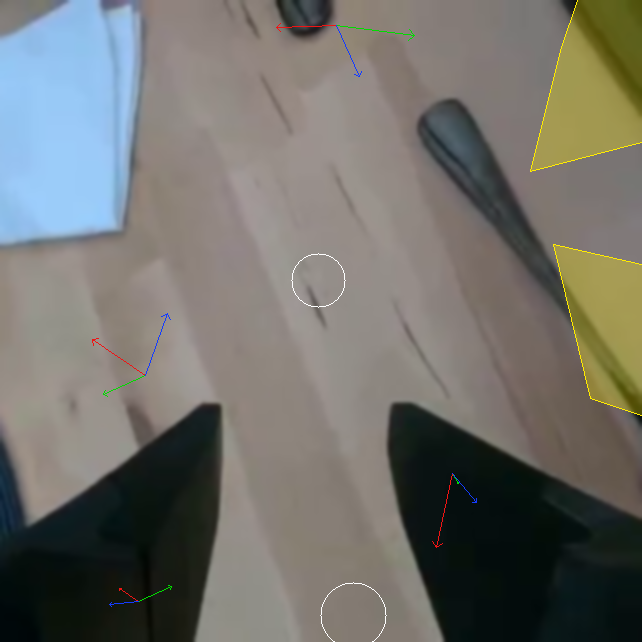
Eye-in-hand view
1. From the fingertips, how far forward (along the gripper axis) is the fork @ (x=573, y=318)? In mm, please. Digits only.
82
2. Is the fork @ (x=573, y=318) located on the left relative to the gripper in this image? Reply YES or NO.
NO
